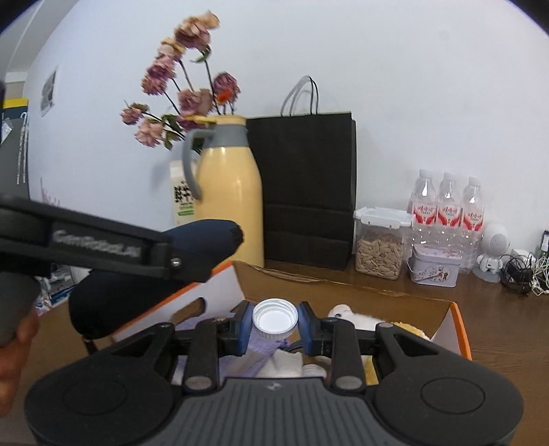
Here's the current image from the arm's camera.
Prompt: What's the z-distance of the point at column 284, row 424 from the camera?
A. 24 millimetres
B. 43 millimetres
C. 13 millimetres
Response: B.

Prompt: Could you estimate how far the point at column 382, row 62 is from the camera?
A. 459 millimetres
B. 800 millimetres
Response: A.

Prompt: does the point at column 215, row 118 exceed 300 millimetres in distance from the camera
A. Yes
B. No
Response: A.

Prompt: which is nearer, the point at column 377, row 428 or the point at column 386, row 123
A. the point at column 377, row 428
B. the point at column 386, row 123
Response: A.

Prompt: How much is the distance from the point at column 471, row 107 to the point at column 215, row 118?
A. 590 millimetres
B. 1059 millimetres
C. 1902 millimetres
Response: A.

